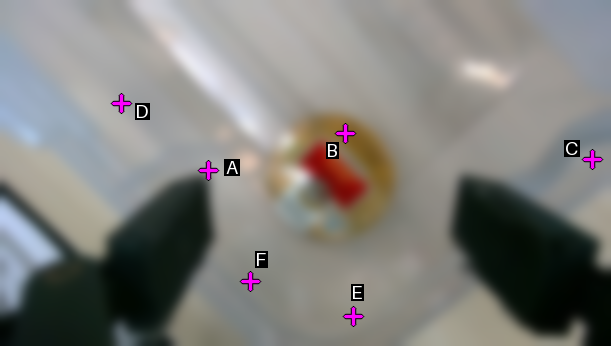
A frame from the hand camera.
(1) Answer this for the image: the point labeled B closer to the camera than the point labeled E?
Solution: Yes.
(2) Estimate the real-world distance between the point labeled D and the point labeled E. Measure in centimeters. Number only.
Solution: 20.6
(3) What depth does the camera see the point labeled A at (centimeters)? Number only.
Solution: 20.2
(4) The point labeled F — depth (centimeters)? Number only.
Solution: 21.1
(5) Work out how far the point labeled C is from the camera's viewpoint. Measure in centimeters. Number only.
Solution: 18.4
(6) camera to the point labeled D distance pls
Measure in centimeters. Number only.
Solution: 19.9
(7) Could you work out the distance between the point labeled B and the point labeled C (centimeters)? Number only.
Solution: 15.2
